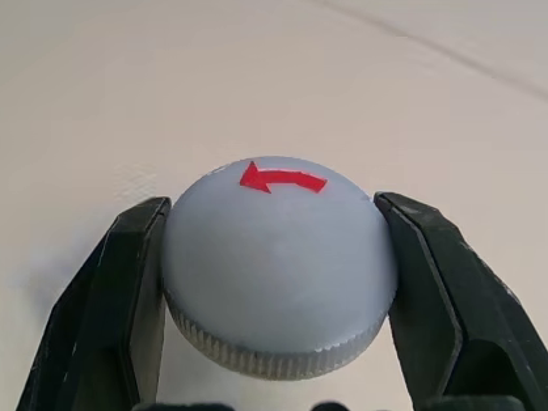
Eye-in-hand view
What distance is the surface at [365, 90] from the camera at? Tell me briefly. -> Approximately 17.1 inches.
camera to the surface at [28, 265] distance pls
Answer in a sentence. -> Its depth is about 11.7 inches.
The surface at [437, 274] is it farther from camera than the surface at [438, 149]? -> No
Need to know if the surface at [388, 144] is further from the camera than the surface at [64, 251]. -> Yes
